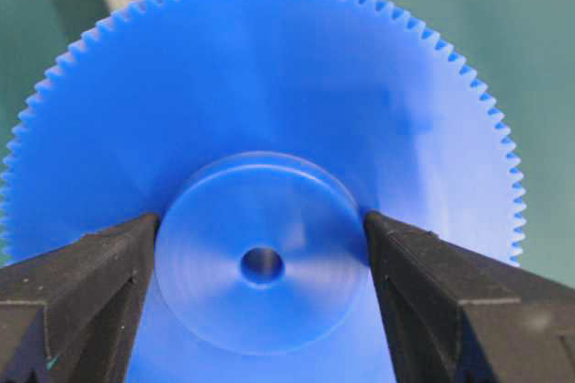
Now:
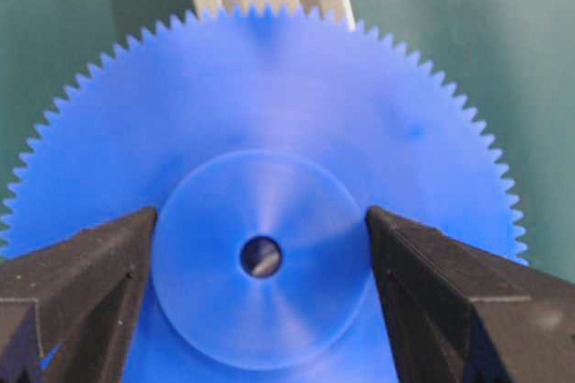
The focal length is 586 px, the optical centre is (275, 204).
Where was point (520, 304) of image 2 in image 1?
on the gripper
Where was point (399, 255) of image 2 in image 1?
on the gripper
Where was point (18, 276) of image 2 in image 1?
on the gripper
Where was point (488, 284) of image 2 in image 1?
on the gripper
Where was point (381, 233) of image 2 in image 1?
on the gripper
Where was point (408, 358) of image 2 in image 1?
on the gripper
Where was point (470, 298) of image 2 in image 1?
on the gripper
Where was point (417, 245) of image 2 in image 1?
on the gripper
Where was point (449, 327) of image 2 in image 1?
on the gripper
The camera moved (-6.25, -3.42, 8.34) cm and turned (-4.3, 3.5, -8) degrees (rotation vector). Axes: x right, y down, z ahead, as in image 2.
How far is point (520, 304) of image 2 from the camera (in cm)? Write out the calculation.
In image 1: it moves with the camera, so can't triangulate
Estimated depth: about 9.2 cm
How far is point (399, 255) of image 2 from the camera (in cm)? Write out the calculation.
In image 1: it moves with the camera, so can't triangulate
Estimated depth: about 12.7 cm
